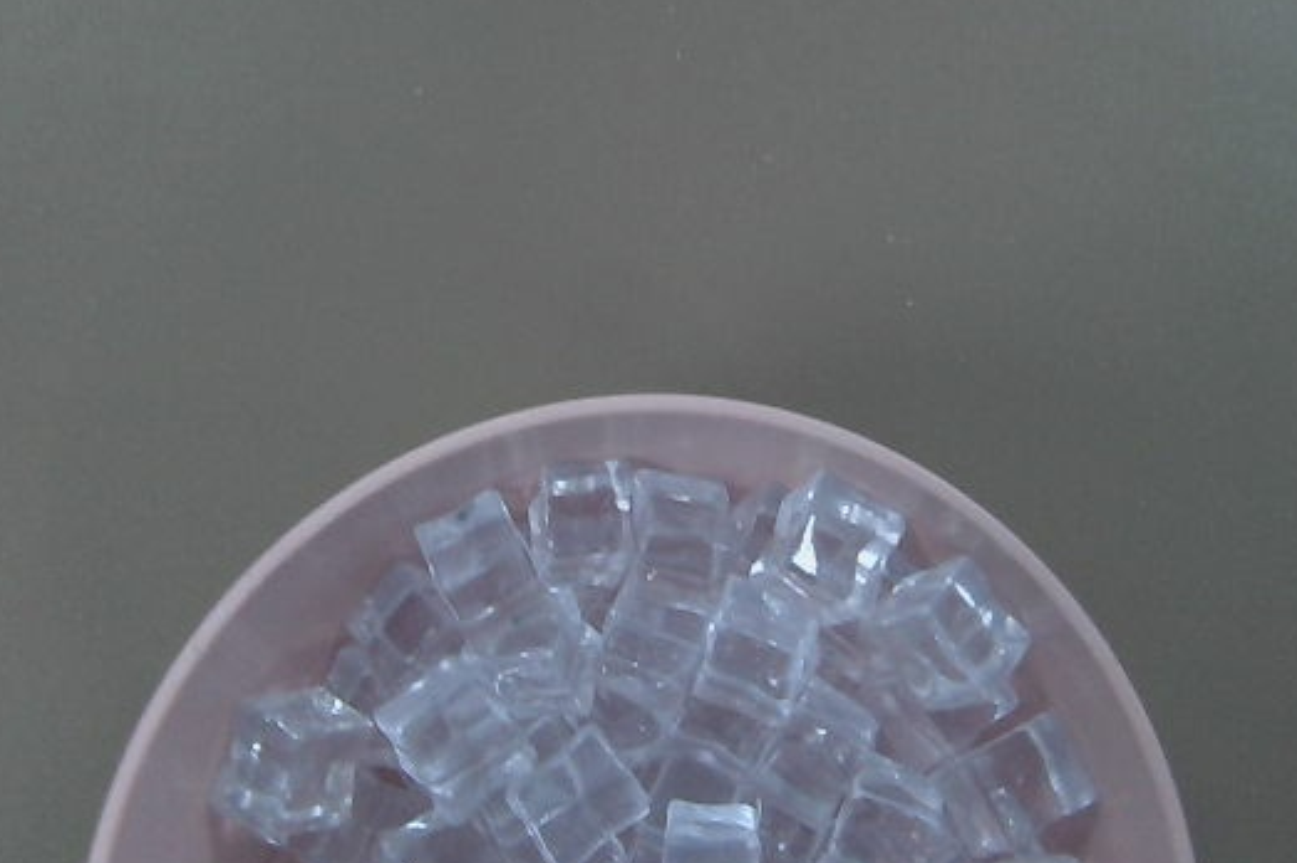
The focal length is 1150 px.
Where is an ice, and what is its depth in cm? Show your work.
Position in the image: (286, 779)
Endpoints: (234, 728), (350, 799)
Span in pixels = sqrt((350 - 234)^2 + (799 - 728)^2) = 136 px
Actual span ≈ 2.9 cm
Distance from the camera = focal length * actual span / span in pixels = 1150 * 2.9 / 136 = 24.5 cm
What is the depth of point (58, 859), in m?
0.289
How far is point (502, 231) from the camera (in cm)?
32.6
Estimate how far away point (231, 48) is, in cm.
33.1
